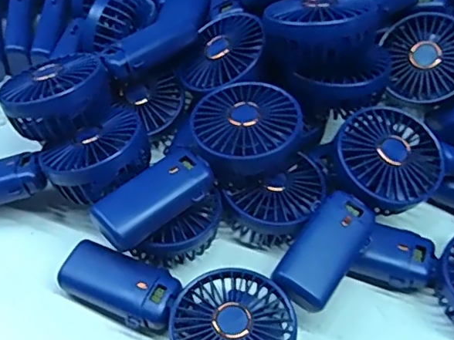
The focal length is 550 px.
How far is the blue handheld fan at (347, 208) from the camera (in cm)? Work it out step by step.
Edge pixels: (422, 123), (272, 278)
Physical size ≈ 16.6 cm
Apparent size = √((422 − 272)² + (278 − 123)²) = 216 px
Depth = focal length × physical size ÷ apparent size = 550 × 16.6 ÷ 216 = 42.3 cm
